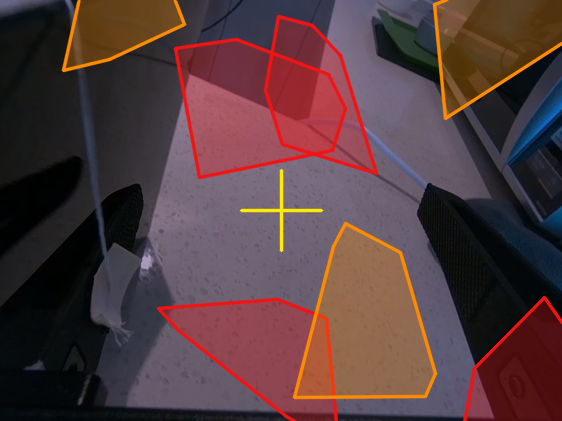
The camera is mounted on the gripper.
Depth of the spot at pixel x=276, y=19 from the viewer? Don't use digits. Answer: one hundred thirty-three centimetres
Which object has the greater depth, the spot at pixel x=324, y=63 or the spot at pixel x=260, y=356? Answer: the spot at pixel x=324, y=63
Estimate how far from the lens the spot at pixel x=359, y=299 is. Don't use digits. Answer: twenty-five centimetres
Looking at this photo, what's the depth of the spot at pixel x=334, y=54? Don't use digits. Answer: sixty centimetres
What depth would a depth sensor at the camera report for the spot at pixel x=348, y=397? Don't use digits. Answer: twenty centimetres
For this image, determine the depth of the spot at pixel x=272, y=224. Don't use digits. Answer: twenty-eight centimetres
